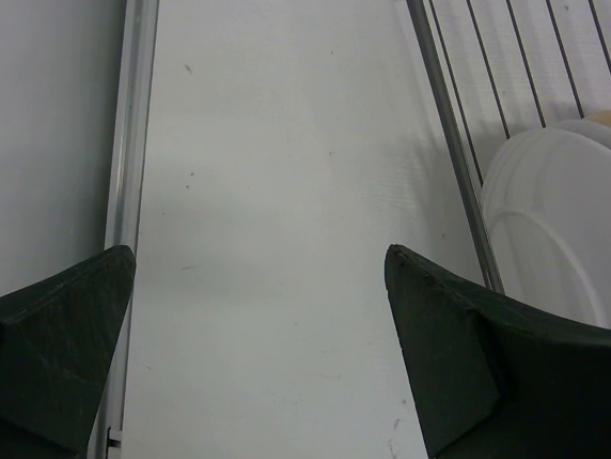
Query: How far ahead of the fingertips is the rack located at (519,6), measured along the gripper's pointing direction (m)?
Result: Approx. 0.279 m.
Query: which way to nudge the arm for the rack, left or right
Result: Right.
